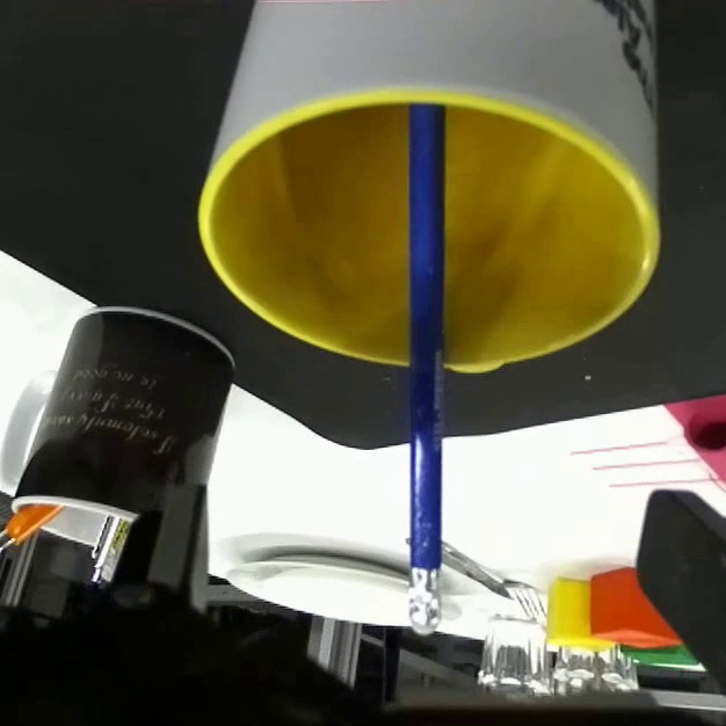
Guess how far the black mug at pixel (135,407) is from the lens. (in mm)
361 millimeters.
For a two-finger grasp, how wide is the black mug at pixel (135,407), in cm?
8.2 centimeters.
